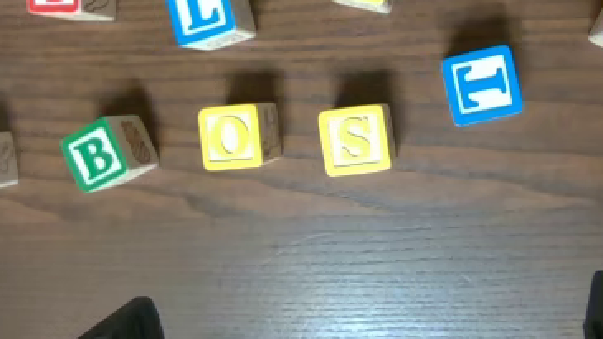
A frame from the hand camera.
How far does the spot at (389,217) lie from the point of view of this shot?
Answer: 27.4 cm
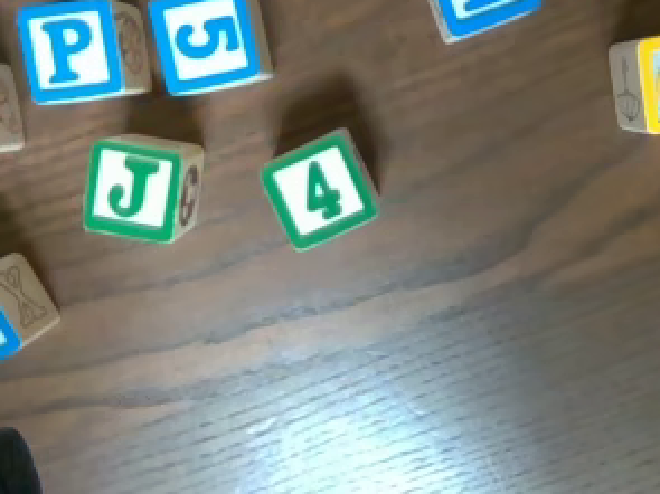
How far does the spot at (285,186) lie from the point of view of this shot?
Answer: 23.4 cm
